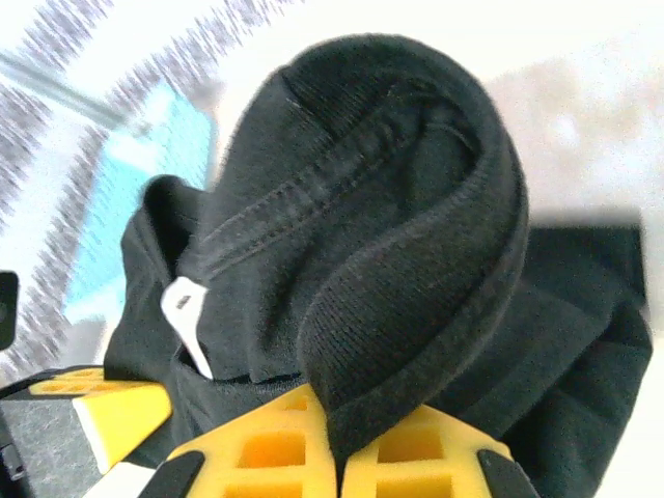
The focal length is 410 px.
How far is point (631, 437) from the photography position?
191mm

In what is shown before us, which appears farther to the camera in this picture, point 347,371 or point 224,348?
point 224,348

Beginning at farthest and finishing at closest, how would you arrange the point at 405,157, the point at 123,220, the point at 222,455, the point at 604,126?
the point at 123,220
the point at 604,126
the point at 405,157
the point at 222,455

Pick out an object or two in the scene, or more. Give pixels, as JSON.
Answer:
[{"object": "shirt", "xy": [405, 229]}, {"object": "tag", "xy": [188, 312]}]

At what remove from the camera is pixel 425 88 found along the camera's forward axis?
7.7cm

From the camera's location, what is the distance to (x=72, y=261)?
27.11 inches

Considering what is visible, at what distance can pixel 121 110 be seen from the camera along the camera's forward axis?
74.4 centimetres

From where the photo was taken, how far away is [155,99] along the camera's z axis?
56.5 centimetres

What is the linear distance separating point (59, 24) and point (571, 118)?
0.655 meters

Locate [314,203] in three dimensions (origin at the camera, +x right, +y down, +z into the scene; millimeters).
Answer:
(-4, -10, 87)

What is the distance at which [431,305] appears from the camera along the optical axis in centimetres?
6.9

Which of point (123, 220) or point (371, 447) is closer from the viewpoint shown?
point (371, 447)

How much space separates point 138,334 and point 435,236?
174 mm

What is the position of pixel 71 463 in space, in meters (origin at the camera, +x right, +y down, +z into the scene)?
(-0.113, 0.091, 0.174)

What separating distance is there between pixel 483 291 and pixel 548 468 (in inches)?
5.29

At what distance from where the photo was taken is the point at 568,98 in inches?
10.30

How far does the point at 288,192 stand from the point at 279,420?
0.045 m

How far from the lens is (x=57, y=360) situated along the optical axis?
2.169ft
